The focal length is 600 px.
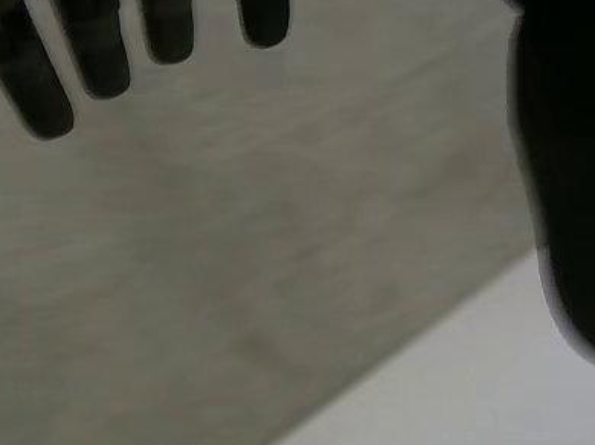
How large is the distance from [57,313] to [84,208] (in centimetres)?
10.9

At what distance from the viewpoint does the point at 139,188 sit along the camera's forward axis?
63.1 centimetres

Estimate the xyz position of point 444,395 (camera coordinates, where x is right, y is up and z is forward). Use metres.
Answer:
(0.143, -0.169, 0.576)

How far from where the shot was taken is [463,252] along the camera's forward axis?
809 millimetres

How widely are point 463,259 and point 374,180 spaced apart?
0.17 m

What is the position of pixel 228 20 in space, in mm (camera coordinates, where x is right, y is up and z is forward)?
(-79, 230, 697)

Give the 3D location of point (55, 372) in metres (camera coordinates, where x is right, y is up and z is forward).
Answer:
(-0.238, -0.148, 0.574)

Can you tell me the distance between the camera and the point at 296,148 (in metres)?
0.72

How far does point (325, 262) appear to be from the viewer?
717 millimetres

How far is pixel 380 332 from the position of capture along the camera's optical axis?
74.0 centimetres

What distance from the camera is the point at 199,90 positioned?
2.205ft

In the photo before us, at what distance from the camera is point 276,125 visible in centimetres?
70.9

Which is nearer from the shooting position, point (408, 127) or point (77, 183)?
point (77, 183)

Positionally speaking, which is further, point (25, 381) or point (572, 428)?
point (25, 381)

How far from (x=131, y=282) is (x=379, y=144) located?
1.158ft

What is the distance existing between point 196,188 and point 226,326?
15.6 centimetres

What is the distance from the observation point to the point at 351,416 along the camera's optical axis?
2.077 ft

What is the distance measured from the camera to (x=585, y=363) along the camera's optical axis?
0.51 metres

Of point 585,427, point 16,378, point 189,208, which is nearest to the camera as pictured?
point 585,427

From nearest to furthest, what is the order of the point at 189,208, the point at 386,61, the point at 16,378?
the point at 16,378 → the point at 189,208 → the point at 386,61

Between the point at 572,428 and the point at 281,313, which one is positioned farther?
the point at 281,313

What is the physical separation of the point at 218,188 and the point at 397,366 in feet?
0.96

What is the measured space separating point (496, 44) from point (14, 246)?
0.69 metres
